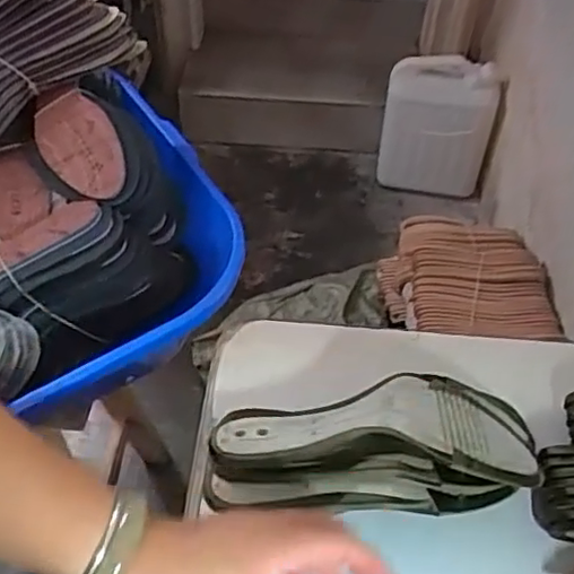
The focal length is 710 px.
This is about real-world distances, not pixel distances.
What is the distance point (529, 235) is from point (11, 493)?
1.280 metres

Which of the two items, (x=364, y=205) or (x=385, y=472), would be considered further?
(x=364, y=205)

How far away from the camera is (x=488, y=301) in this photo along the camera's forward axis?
1.296m

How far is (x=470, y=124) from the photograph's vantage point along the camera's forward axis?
1724mm

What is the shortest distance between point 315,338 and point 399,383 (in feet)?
0.470

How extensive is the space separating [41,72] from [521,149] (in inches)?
44.69

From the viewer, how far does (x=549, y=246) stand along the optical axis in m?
1.395

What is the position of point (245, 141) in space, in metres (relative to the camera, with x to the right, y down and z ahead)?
(-0.119, -0.419, 2.055)

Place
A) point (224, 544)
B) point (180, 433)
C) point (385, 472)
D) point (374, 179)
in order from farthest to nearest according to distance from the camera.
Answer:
point (374, 179)
point (180, 433)
point (385, 472)
point (224, 544)

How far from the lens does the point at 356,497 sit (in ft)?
1.630

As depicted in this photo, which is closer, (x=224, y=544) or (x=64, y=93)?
(x=224, y=544)

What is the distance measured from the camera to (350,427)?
0.506 meters

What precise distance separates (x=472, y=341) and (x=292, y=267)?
1169 mm

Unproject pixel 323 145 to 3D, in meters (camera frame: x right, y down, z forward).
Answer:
(0.104, -0.402, 2.026)

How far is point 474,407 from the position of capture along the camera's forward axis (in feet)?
1.725

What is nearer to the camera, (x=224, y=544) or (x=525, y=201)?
(x=224, y=544)

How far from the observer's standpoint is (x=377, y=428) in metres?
0.492

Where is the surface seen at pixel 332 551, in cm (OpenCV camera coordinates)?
(2.5, 14.4, 38.2)

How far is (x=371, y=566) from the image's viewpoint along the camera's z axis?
0.398 meters

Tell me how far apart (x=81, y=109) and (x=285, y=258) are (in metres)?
1.084

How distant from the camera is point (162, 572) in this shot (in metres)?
0.357

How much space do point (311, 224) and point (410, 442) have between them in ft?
4.563

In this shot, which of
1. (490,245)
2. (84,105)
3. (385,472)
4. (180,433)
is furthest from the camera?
(180,433)
